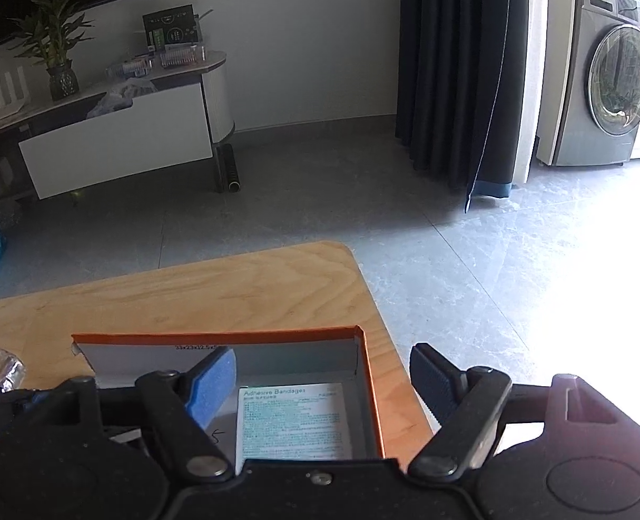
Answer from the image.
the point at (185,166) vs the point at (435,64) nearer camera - The point at (435,64).
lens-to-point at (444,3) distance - 100.2 centimetres.
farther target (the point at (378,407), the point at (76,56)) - The point at (76,56).
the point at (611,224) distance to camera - 111.5 centimetres.
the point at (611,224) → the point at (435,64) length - 84.0 centimetres.
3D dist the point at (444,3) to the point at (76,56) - 131.9 centimetres.
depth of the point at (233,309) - 34.7 centimetres.
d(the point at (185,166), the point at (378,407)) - 140.8 centimetres.
